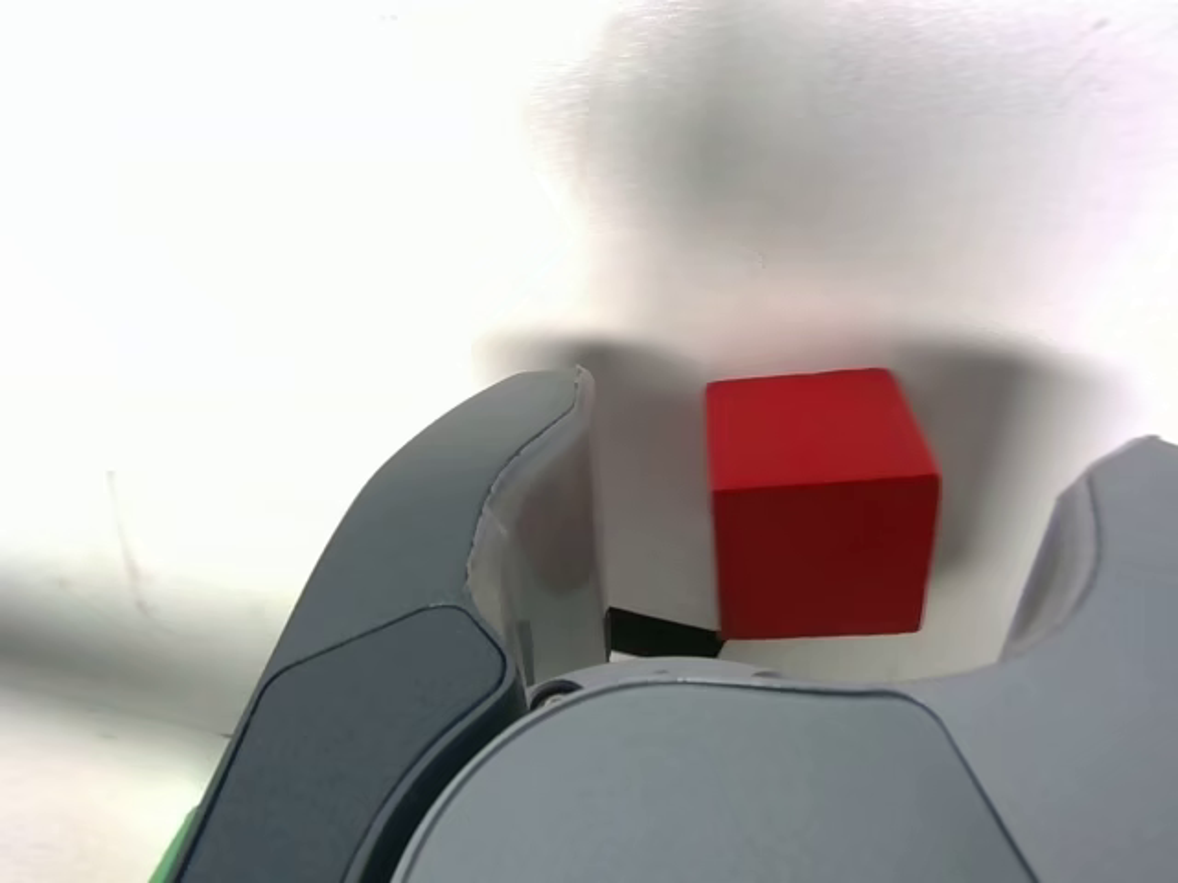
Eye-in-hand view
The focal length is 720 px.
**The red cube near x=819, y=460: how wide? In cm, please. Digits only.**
3.7

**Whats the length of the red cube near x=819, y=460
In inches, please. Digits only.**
2.1

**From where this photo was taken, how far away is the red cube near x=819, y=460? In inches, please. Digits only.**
4.9

